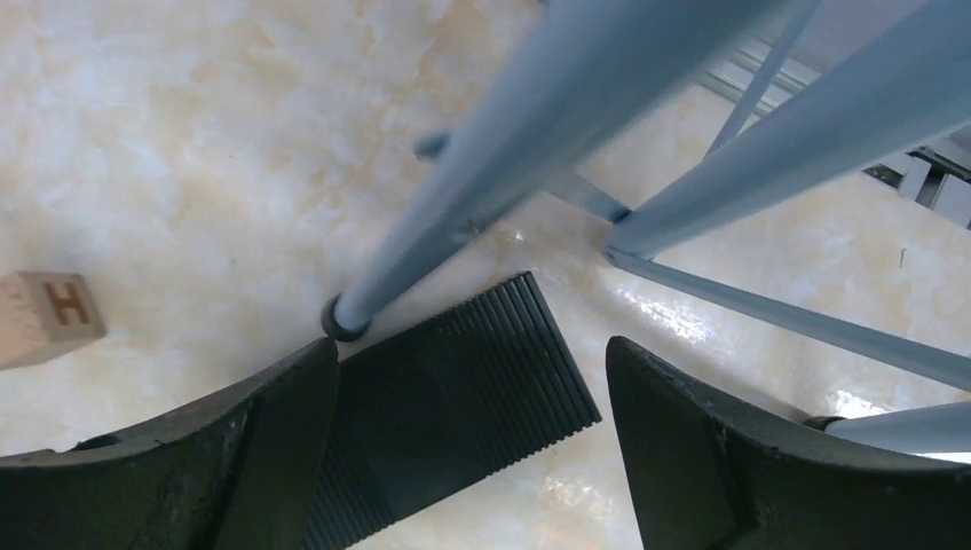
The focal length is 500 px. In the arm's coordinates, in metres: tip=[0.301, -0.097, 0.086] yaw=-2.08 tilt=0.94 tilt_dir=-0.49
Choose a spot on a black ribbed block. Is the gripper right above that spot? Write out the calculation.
Black ribbed block: at (463, 394)
Where the gripper would land: (476, 339)
Error right in the image: about -0.006 m
Error up in the image: about -0.022 m
Image right, in the arm's axes = (cos(yaw), sin(yaw)) = (cos(-2.08), sin(-2.08)) = (-0.487, -0.873)
Image up, in the arm's axes = (-sin(yaw), cos(yaw)) = (0.873, -0.487)
Move = error right * image right + error up * image up = -0.006 * (-0.487, -0.873) + (-0.022) * (0.873, -0.487) = (-0.016, 0.016) m
New position = tip + move = (0.301, -0.097) + (-0.016, 0.016) = (0.285, -0.081) m
Distance to move = sqrt((-0.016)^2 + 0.016^2) = 0.023 m
Lined up (within 0.02 m)? 0.023 >= 0.02, so no
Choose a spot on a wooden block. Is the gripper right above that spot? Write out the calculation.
Wooden block: at (52, 321)
Where the gripper would land: (476, 339)
Error right in the image: about -0.162 m
Error up in the image: about 0.006 m
Image right, in the arm's axes = (cos(yaw), sin(yaw)) = (cos(-2.08), sin(-2.08)) = (-0.487, -0.873)
Image up, in the arm's axes = (-sin(yaw), cos(yaw)) = (0.873, -0.487)
Move = error right * image right + error up * image up = -0.162 * (-0.487, -0.873) + 0.006 * (0.873, -0.487) = (0.084, 0.139) m
New position = tip + move = (0.301, -0.097) + (0.084, 0.139) = (0.385, 0.042) m
Distance to move = sqrt(0.084^2 + 0.139^2) = 0.162 m
Lined up (within 0.02 m)? 0.162 >= 0.02, so no
